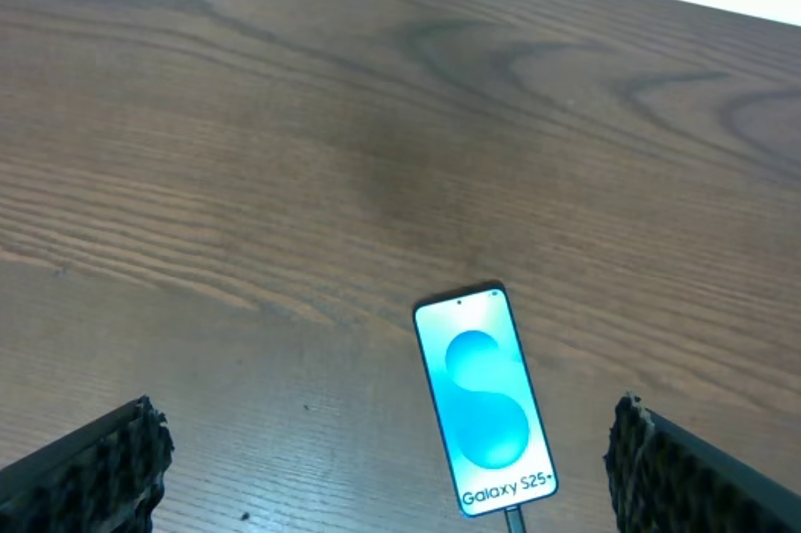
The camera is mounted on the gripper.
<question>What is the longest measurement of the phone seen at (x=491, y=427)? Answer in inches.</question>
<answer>I'd guess 6.5 in.</answer>
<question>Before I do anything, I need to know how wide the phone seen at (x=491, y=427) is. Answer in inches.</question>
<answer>My estimate is 2.9 in.</answer>
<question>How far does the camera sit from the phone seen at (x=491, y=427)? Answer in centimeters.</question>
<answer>36.4 cm, roughly.</answer>
